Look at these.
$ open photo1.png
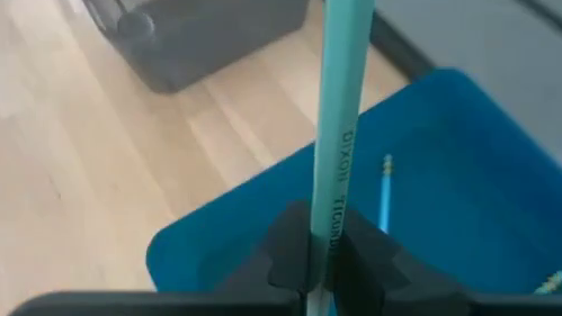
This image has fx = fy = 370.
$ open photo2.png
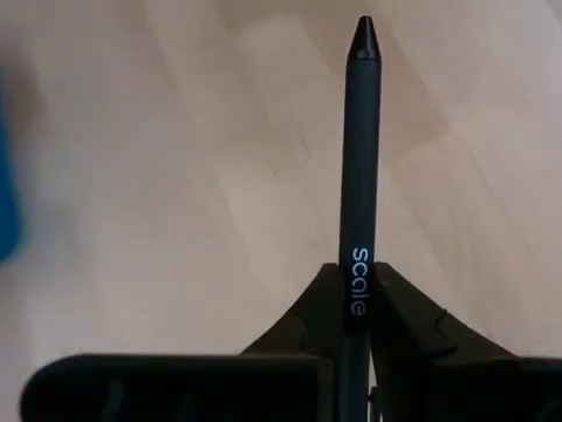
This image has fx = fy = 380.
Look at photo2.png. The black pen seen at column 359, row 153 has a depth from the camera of 3.8 in.
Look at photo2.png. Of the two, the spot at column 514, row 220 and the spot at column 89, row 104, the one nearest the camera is the spot at column 514, row 220.
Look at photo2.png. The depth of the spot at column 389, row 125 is 8.6 in.
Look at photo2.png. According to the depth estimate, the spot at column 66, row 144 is 10.3 in from the camera.
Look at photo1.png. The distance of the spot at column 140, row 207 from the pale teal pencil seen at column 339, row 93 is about 10.7 in.
